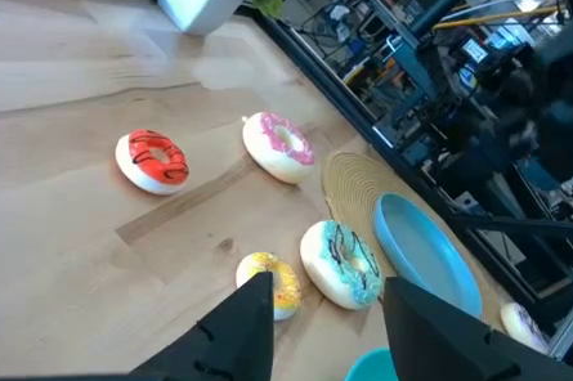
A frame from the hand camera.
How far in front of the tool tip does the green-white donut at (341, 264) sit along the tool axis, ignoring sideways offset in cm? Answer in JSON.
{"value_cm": 21.9}
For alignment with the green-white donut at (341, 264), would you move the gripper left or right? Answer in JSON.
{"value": "right"}
